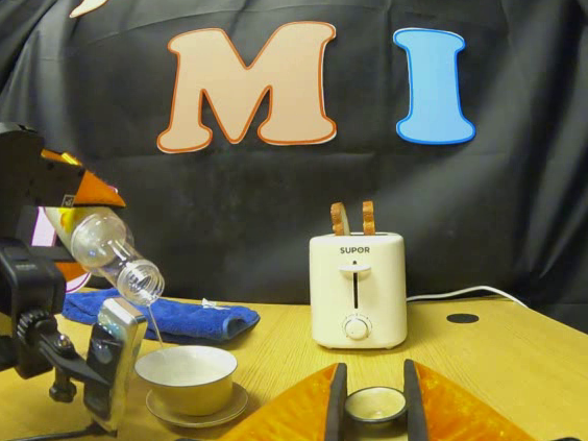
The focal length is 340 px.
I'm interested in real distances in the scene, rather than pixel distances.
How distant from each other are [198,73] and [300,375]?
0.720m

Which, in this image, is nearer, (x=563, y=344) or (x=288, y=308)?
(x=563, y=344)

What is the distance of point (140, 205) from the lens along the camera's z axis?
0.736 meters

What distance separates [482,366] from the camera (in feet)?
1.021

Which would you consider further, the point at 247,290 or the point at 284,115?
the point at 247,290

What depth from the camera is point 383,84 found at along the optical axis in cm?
65.7

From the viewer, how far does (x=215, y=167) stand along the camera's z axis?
2.340 feet

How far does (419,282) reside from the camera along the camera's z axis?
654 millimetres

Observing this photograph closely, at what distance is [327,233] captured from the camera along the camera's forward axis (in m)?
0.707

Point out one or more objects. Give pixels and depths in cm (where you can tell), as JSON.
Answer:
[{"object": "cup", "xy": [192, 389], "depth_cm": 22.7}, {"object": "white toaster", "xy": [358, 289], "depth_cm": 41.9}, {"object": "white teacup lid", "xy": [375, 405], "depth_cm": 11.4}, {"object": "bottle", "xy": [114, 253]}]

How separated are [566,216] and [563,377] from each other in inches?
18.80

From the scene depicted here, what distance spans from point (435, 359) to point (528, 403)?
0.516ft

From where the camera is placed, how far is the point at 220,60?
0.693 metres

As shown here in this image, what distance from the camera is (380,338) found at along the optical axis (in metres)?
0.410

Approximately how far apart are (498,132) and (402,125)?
0.211m

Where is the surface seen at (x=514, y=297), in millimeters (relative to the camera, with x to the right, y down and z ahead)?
(443, 186, 562)

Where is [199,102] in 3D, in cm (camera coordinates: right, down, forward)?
(-22.8, -29.5, 70.2)

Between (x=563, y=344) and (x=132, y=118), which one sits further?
(x=132, y=118)
